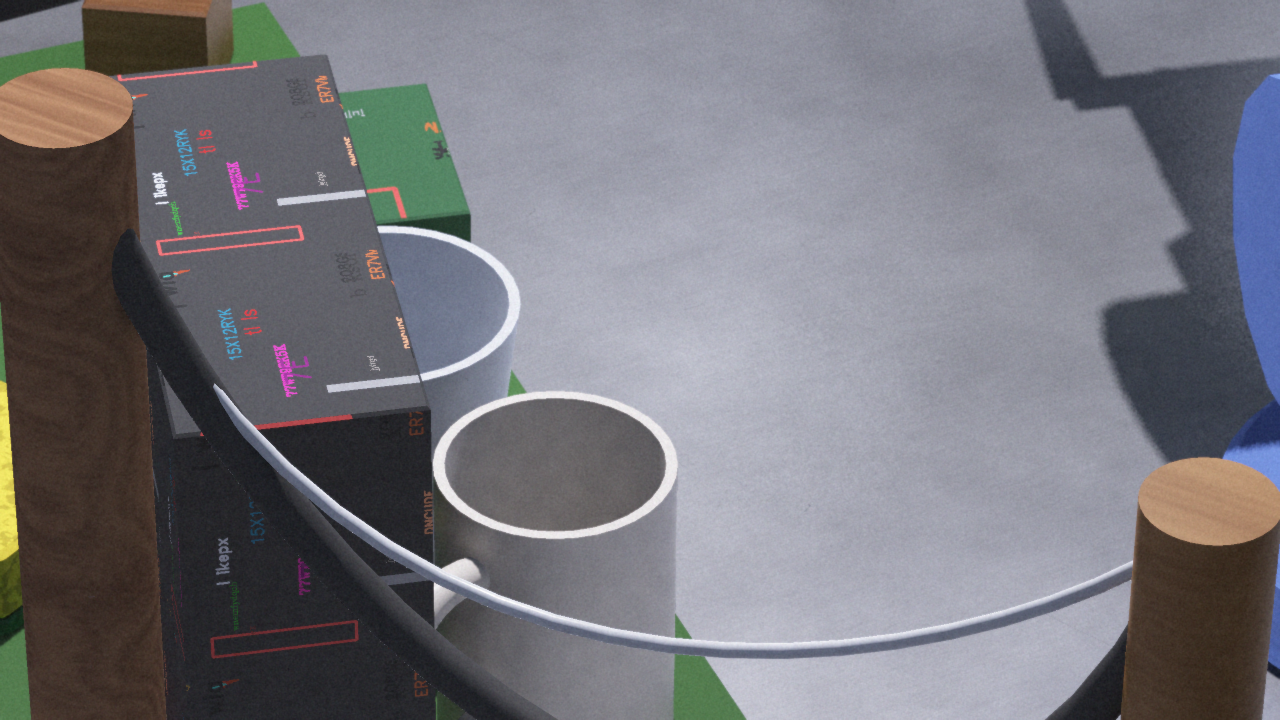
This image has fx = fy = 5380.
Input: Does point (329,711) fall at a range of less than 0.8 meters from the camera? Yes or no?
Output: No
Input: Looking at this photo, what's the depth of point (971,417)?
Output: 1.62 meters
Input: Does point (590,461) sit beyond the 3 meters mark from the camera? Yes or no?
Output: No
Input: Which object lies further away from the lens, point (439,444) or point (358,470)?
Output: Point (439,444)
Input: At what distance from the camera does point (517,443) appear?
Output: 1.47 meters
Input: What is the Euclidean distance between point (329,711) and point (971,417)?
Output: 0.37 meters
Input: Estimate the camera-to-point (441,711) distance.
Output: 1.48 meters
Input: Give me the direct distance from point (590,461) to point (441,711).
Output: 0.08 meters
